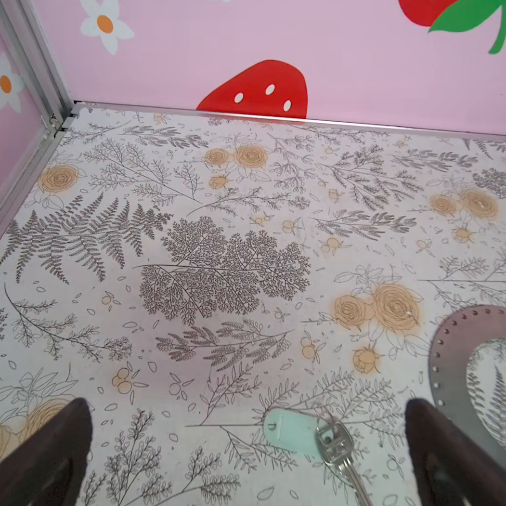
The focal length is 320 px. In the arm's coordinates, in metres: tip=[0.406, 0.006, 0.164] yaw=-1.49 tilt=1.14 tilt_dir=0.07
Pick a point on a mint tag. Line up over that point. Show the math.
Mint tag: at (285, 428)
Where the gripper would land: (243, 469)
Error right in the picture ≈ 0.030 m
Error up in the picture ≈ 0.022 m
Picture right, in the arm's axes = (cos(yaw), sin(yaw)) = (cos(-1.49), sin(-1.49)) = (0.081, -0.997)
Picture up, in the arm's axes = (-sin(yaw), cos(yaw)) = (0.997, 0.081)
Move = error right * picture right + error up * picture up = 0.030 * (0.081, -0.997) + 0.022 * (0.997, 0.081) = (0.024, -0.028) m
Target = tip + move = (0.406, 0.006) + (0.024, -0.028) = (0.430, -0.022) m
Distance to move = sqrt(0.024^2 + (-0.028)^2) = 0.037 m
Lined up already (within 0.02 m)? 0.037 >= 0.02, so no
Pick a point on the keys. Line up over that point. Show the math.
Keys: at (335, 448)
Where the gripper would land: (243, 469)
Error right in the picture ≈ 0.063 m
Error up in the picture ≈ 0.009 m
Picture right, in the arm's axes = (cos(yaw), sin(yaw)) = (cos(-1.49), sin(-1.49)) = (0.081, -0.997)
Picture up, in the arm's axes = (-sin(yaw), cos(yaw)) = (0.997, 0.081)
Move = error right * picture right + error up * picture up = 0.063 * (0.081, -0.997) + 0.009 * (0.997, 0.081) = (0.014, -0.062) m
Target = tip + move = (0.406, 0.006) + (0.014, -0.062) = (0.420, -0.056) m
Distance to move = sqrt(0.014^2 + (-0.062)^2) = 0.064 m
Lined up already (within 0.02 m)? 0.064 >= 0.02, so no
